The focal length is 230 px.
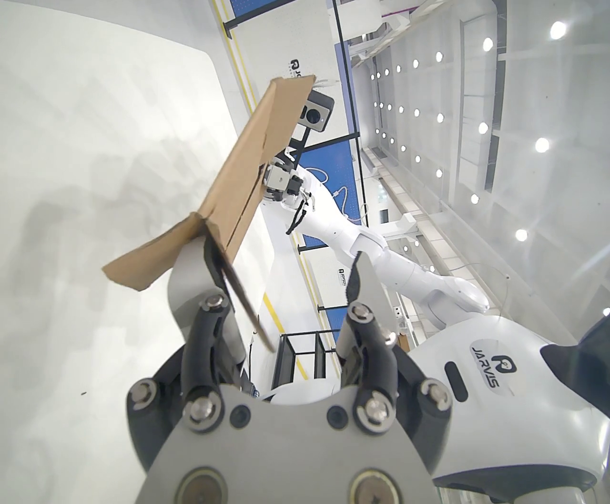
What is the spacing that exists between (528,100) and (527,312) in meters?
3.153

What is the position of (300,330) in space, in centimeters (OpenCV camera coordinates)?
(12.4, 98.9, 301.9)

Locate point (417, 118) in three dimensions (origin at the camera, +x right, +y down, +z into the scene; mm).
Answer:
(2888, -3146, 5068)

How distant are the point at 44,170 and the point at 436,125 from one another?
234.91 inches

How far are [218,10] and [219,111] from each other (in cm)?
288.2

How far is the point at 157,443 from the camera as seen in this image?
6.0cm

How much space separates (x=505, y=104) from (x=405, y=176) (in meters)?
3.025

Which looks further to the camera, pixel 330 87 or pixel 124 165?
pixel 330 87

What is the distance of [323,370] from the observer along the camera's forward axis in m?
2.064

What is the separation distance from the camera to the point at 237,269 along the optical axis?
1.761 ft

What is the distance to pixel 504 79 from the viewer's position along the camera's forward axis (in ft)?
9.275

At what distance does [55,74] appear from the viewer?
0.195 metres

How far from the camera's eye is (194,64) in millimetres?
454

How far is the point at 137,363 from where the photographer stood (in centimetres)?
24.9

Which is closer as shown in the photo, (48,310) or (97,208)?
(48,310)

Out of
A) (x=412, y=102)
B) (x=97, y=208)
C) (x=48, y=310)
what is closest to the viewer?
(x=48, y=310)

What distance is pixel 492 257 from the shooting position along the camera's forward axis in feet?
13.106

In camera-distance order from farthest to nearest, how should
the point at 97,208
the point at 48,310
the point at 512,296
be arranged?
the point at 512,296 > the point at 97,208 > the point at 48,310

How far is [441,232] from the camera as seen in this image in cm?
513.5

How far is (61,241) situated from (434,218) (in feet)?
20.382

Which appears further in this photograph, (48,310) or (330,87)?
(330,87)

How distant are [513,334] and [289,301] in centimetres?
249.8

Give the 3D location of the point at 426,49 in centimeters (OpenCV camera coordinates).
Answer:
(259.7, -396.0, 407.7)
